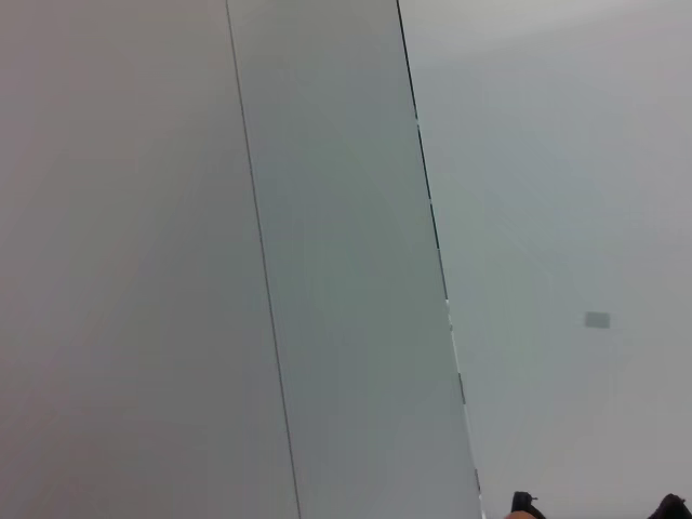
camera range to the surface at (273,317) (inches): 26
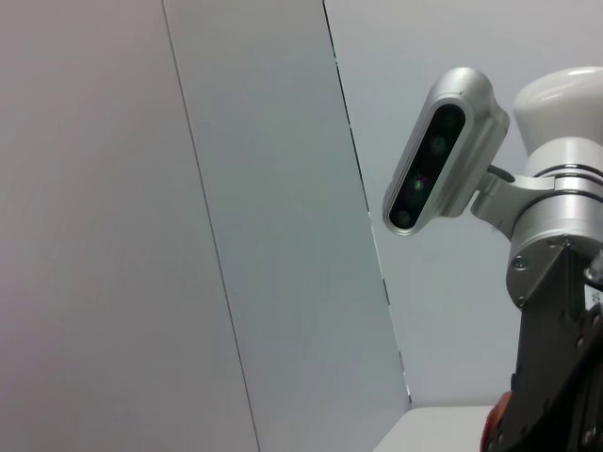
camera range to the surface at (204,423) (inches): 22
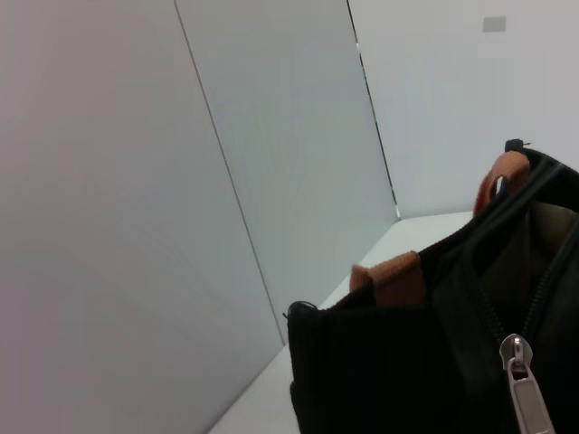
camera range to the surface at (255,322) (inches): 24
